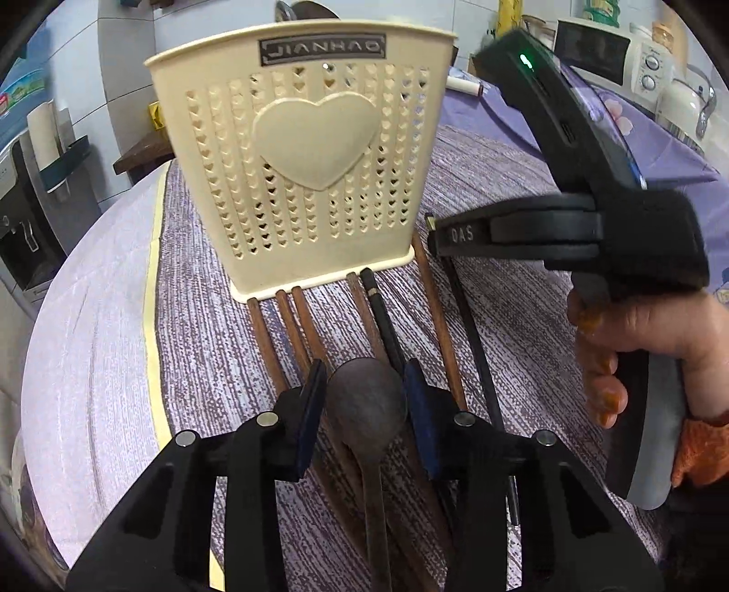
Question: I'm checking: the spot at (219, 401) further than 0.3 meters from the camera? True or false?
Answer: false

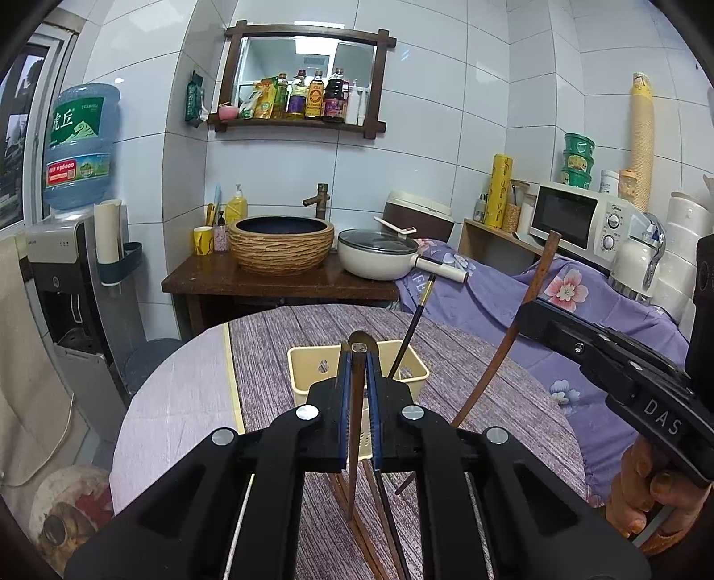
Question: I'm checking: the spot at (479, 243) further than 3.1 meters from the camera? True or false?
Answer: false

